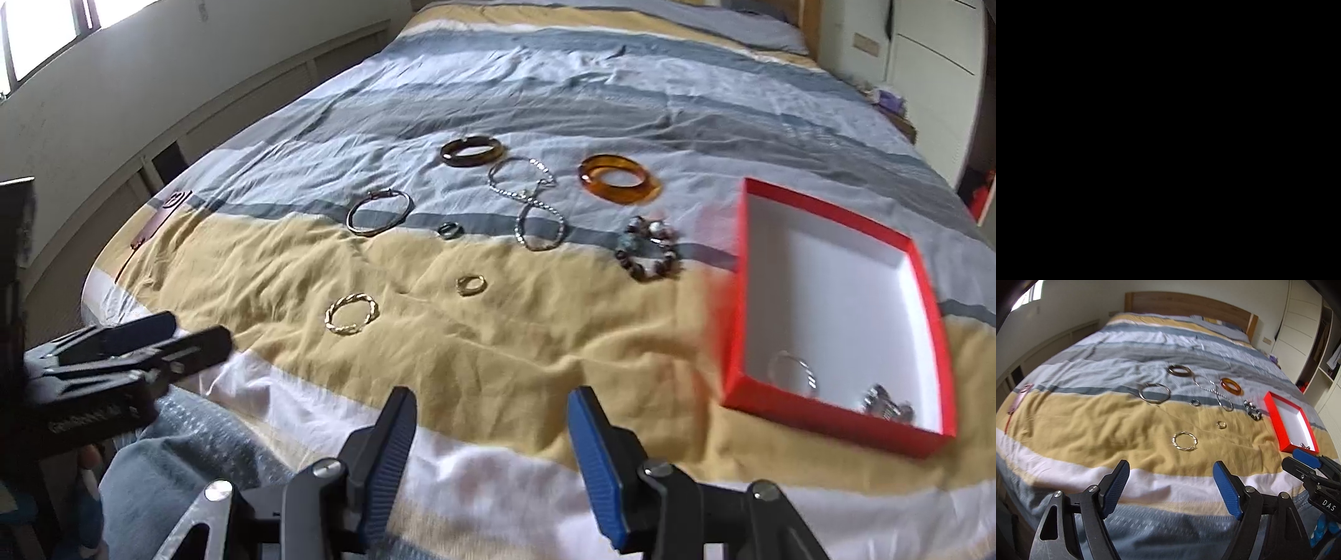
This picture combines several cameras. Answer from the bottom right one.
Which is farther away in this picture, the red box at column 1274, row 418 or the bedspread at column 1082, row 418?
The farther one is the red box.
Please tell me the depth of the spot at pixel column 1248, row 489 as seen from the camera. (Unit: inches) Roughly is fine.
Somewhere near 3 inches.
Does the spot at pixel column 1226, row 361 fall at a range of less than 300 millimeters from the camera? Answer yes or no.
No.
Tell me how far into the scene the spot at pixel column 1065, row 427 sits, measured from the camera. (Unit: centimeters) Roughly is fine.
21 centimeters or so.
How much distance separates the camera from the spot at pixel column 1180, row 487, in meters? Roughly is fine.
Close to 0.16 meters.
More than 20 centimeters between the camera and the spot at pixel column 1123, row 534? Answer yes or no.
No.
